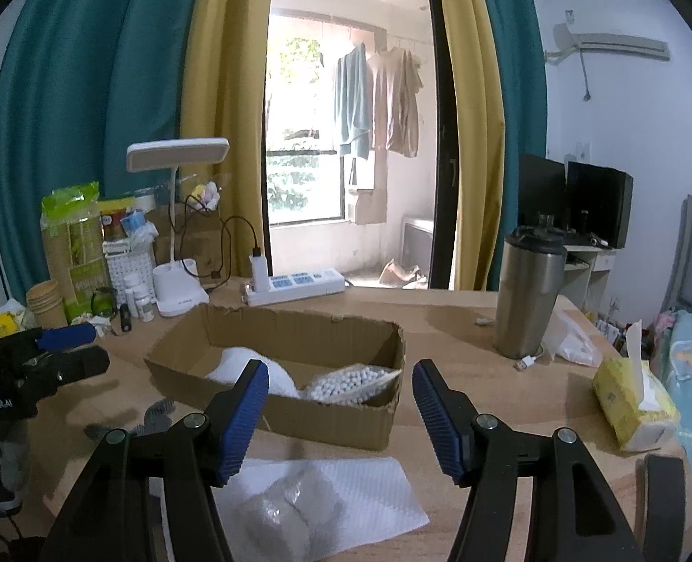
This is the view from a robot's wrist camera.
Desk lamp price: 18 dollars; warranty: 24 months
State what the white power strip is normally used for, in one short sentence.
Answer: It is used to plug several electrical devices into one power source.
Find the distance between the spot at pixel (505, 265) and the camera. In inches, please. Reply in plain English.
Answer: Measured from the camera, the spot at pixel (505, 265) is 13 inches away.
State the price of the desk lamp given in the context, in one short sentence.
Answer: The desk lamp costs 18 dollars.
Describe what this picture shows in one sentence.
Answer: A robot's black grippers reach over a cluttered wooden table holding an open cardboard box, a white sheet, a lamp and a metal tumbler, with curtains and a bright window behind.
Which one's nearer, the paper towel at (373, 497) or the spot at pixel (333, 461)? Reply in plain English.
Answer: Out of the paper towel at (373, 497) and the spot at pixel (333, 461), closest to the camera is the paper towel at (373, 497).
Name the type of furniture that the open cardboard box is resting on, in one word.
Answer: Table
